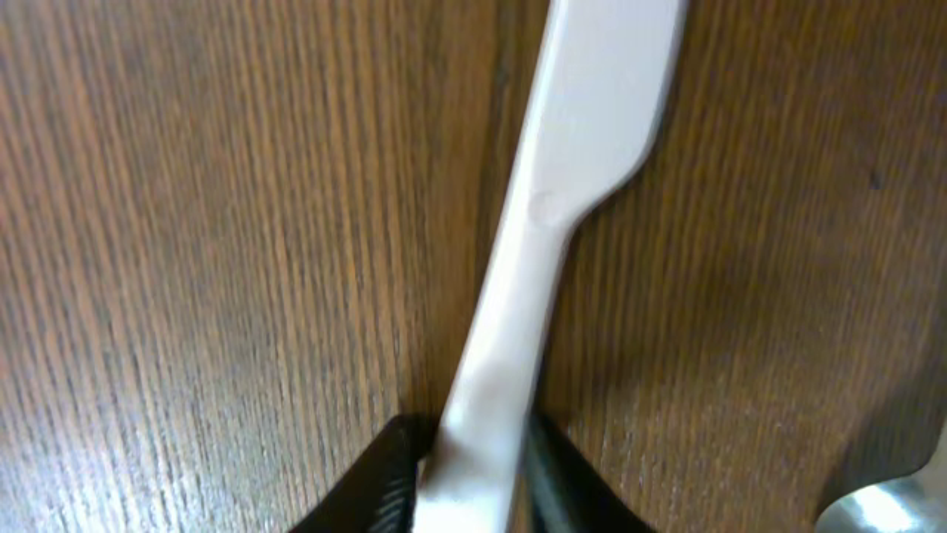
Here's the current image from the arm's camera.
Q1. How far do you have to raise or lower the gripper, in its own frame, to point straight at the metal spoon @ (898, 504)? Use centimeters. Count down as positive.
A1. 3

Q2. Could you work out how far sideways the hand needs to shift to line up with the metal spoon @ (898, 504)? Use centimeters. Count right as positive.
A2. 10

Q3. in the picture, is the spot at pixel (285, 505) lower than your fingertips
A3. yes

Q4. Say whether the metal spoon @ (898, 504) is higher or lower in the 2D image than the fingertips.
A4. lower

